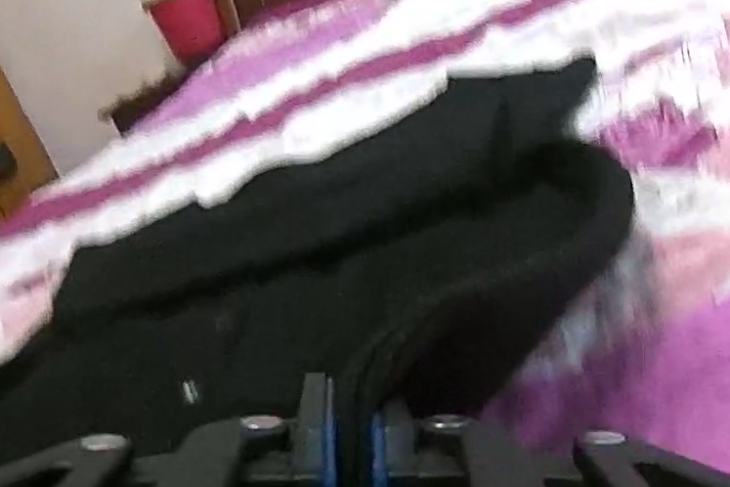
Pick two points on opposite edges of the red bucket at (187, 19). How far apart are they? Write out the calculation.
Physical size ≈ 20.2 cm
Opposite edges: (163, 35), (219, 14)
Size in pixels = sqrt((219 - 163)^2 + (35 - 14)^2) = 60 px
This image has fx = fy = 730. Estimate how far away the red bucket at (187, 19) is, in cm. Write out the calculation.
Depth = focal length * physical size / size in pixels = 730 * 20.2 / 60 = 245.8 cm
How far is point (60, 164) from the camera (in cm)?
297.4
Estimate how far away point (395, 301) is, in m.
0.322
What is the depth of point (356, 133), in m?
0.611
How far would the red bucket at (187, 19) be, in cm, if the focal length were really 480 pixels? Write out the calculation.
Depth = focal length * physical size / size in pixels = 480 * 20.2 / 60 = 161.6 cm
